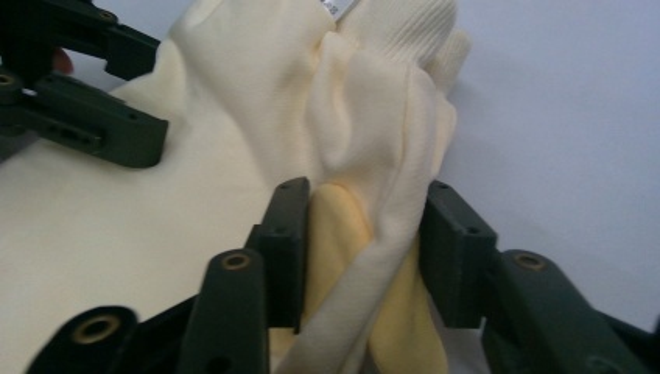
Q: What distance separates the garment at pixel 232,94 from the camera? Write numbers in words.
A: fourteen centimetres
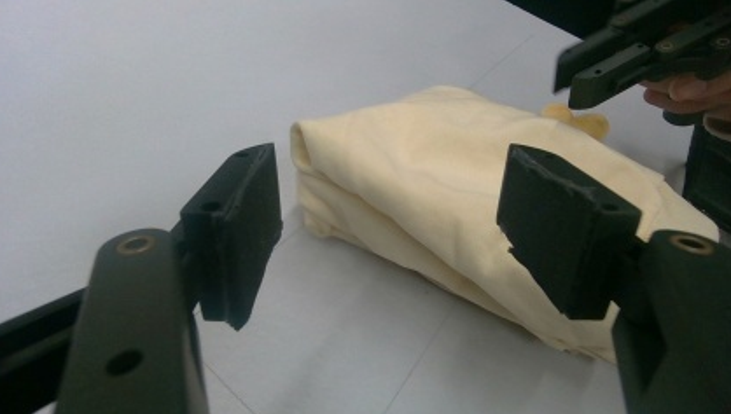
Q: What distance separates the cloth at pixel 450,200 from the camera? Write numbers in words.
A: seventeen centimetres
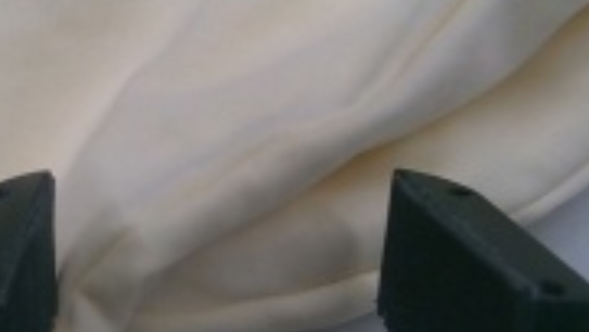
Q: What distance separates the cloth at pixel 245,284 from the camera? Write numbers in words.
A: eleven centimetres
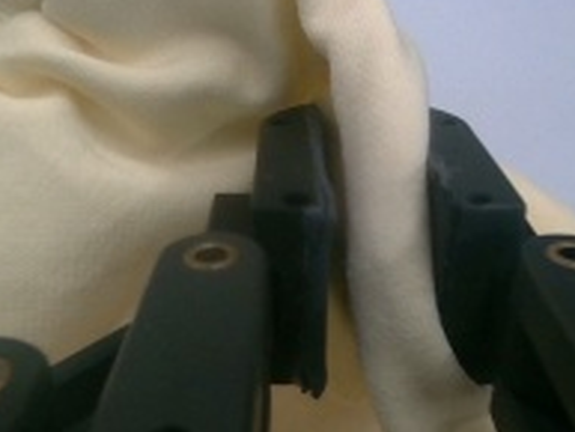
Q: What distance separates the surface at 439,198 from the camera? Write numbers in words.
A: nine centimetres
